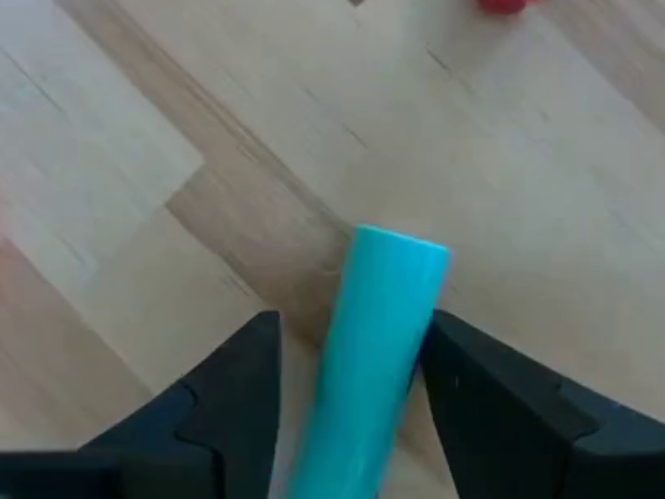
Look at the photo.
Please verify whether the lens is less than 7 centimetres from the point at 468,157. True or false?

False.

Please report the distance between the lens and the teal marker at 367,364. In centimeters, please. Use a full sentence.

The z-distance from the camera to the teal marker at 367,364 is 9.8 centimetres.

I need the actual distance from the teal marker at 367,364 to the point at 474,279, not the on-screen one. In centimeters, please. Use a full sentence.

Measured point to point, the teal marker at 367,364 and the point at 474,279 are 3.3 centimetres apart.

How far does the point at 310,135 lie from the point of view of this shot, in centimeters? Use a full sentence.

From the viewpoint of this photo, the point at 310,135 is 11.4 centimetres away.

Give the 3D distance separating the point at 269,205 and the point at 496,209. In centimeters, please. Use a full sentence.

The distance separating the point at 269,205 and the point at 496,209 is roughly 4.8 centimetres.

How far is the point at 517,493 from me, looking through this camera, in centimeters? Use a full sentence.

The point at 517,493 lies at roughly 7.2 centimetres from the camera.

